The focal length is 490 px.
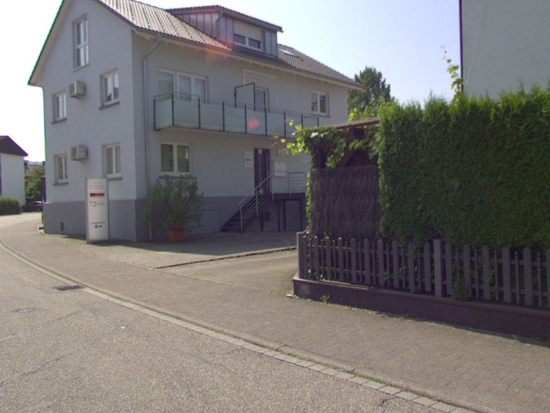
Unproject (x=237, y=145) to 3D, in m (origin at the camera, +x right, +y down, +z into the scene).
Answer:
(-1.63, -2.52, 21.19)

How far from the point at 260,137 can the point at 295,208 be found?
4284 mm

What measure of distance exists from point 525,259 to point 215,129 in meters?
14.7

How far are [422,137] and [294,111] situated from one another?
1842cm

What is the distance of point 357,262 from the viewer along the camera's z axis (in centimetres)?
665

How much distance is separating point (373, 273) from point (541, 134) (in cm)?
260

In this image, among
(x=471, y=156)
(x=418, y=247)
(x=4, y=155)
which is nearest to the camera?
(x=471, y=156)

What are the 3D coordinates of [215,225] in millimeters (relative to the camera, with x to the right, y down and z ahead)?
(-2455, 764, 20267)

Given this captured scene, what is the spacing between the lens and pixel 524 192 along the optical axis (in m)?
5.08

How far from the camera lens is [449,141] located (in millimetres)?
5594

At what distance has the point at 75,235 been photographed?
2110 centimetres

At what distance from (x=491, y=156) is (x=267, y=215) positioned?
1761cm

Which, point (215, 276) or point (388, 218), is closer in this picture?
point (388, 218)

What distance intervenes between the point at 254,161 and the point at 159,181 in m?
5.16

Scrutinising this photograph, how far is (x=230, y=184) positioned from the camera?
2091cm

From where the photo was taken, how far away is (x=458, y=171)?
5.55 metres

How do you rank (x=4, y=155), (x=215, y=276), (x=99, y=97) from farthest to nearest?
(x=4, y=155) → (x=99, y=97) → (x=215, y=276)

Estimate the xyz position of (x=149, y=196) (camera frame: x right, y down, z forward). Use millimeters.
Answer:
(-4557, -344, 17935)

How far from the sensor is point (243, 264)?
12.0 metres

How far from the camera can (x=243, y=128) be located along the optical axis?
19.7m

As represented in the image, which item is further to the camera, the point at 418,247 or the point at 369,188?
the point at 369,188

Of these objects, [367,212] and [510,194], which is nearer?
[510,194]

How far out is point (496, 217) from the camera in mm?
5321
